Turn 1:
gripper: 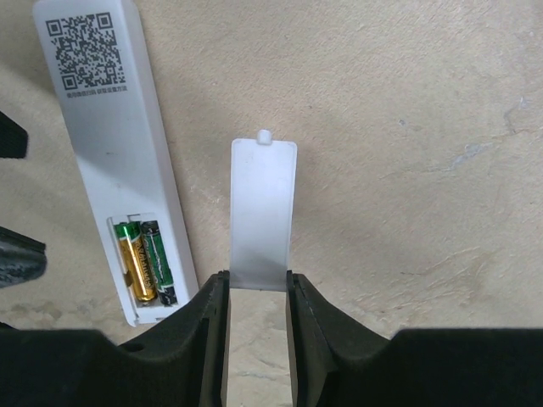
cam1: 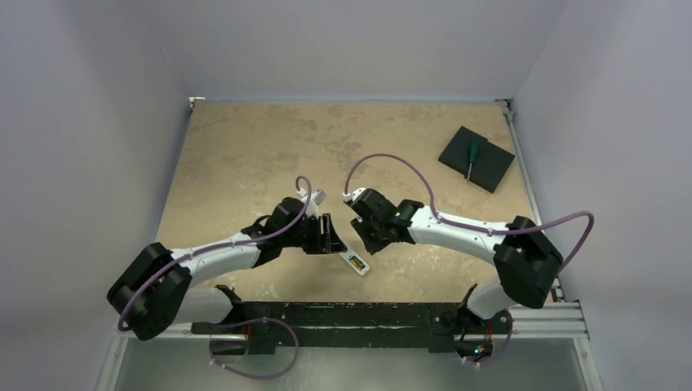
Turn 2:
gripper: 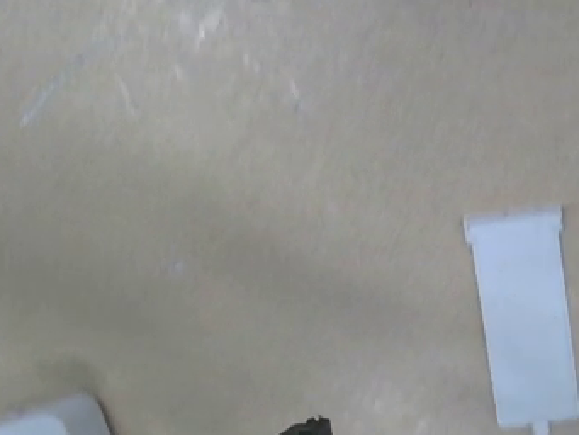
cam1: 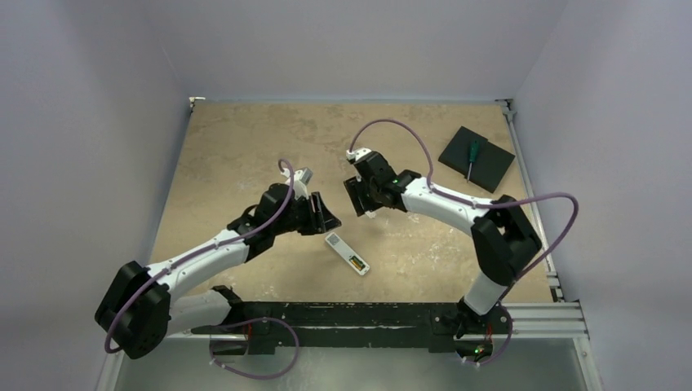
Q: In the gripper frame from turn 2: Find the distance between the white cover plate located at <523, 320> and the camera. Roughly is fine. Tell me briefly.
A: Somewhere near 20 centimetres.
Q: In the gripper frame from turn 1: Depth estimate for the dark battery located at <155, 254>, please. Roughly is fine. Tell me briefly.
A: The dark battery located at <155, 254> sits about 17 centimetres away.
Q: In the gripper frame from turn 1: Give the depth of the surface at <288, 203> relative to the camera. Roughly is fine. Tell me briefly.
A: Approximately 14 centimetres.
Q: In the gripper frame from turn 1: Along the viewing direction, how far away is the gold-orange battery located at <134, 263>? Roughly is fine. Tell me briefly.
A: The gold-orange battery located at <134, 263> sits about 17 centimetres away.
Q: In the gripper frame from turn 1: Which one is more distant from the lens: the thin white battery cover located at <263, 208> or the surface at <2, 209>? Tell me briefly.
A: The surface at <2, 209> is deeper.
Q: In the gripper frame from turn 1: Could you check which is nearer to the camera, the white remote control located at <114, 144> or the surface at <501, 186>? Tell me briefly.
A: Going with the white remote control located at <114, 144>.
